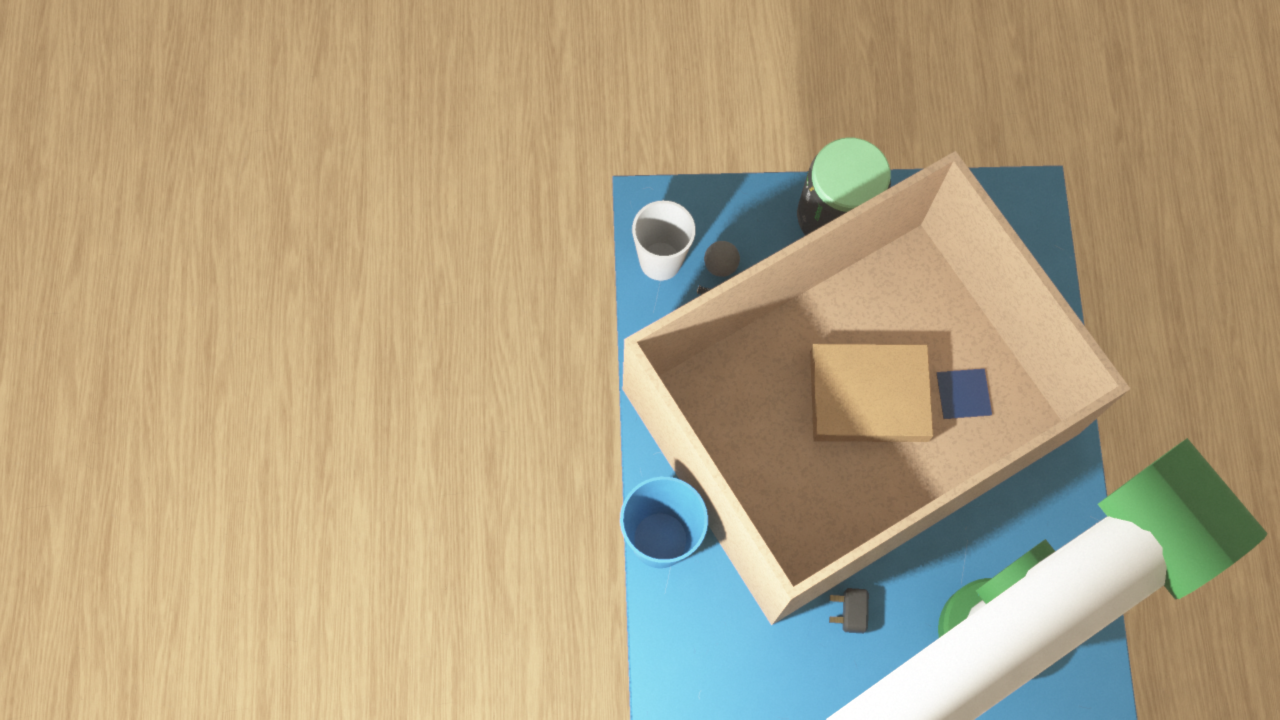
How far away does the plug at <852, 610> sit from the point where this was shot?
155 cm.

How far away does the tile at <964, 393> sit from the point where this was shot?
165 cm.

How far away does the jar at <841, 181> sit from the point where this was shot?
160 cm.

